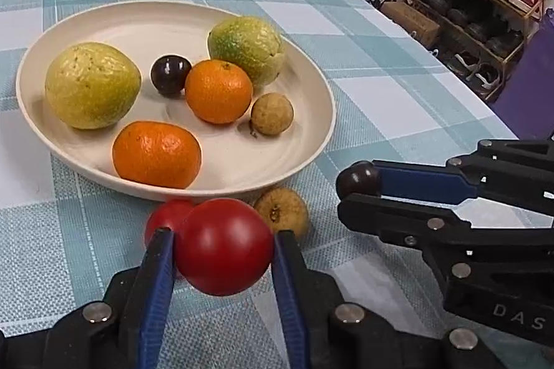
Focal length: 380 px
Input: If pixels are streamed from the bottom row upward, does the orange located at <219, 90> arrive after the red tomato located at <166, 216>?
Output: yes
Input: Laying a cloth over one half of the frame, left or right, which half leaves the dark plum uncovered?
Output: right
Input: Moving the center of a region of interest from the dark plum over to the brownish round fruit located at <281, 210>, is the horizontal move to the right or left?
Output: right
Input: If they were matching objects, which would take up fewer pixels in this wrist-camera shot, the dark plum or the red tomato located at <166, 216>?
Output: the dark plum
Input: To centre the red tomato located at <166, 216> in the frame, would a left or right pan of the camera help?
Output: left
